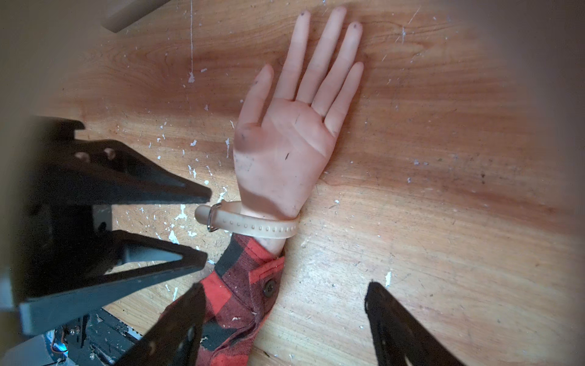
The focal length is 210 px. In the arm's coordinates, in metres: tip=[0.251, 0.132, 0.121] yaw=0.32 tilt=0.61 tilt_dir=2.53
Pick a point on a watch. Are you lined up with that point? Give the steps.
Watch: at (253, 226)
Spot straight below the gripper: (331, 236)
Offset right in the image ≈ -0.052 m
Offset up in the image ≈ 0.015 m
Image right, in the arm's axes = (cos(yaw), sin(yaw)) = (cos(0.32), sin(0.32)) = (0.949, 0.315)
Image up, in the arm's axes = (-sin(yaw), cos(yaw)) = (-0.315, 0.949)
Move = offset right · image right + offset up · image up = -0.052 · (0.949, 0.315) + 0.015 · (-0.315, 0.949) = (-0.054, -0.002) m
Goal = tip + move = (0.251, 0.132) + (-0.054, -0.002) = (0.197, 0.130) m
Length of the move = √((-0.054)² + (-0.002)²) = 0.054 m
Lined up (within 0.02 m)? 0.054 ≥ 0.02, so no
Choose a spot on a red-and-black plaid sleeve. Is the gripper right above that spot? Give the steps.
Red-and-black plaid sleeve: at (244, 285)
Spot straight below the gripper: (331, 236)
Offset right in the image ≈ -0.062 m
Offset up in the image ≈ -0.032 m
Image right, in the arm's axes = (cos(yaw), sin(yaw)) = (cos(0.32), sin(0.32)) = (0.949, 0.315)
Image up, in the arm's axes = (-sin(yaw), cos(yaw)) = (-0.315, 0.949)
Move = offset right · image right + offset up · image up = -0.062 · (0.949, 0.315) + (-0.032) · (-0.315, 0.949) = (-0.049, -0.050) m
Goal = tip + move = (0.251, 0.132) + (-0.049, -0.050) = (0.202, 0.082) m
Length of the move = √((-0.049)² + (-0.050)²) = 0.070 m
Lined up (within 0.02 m)? 0.070 ≥ 0.02, so no
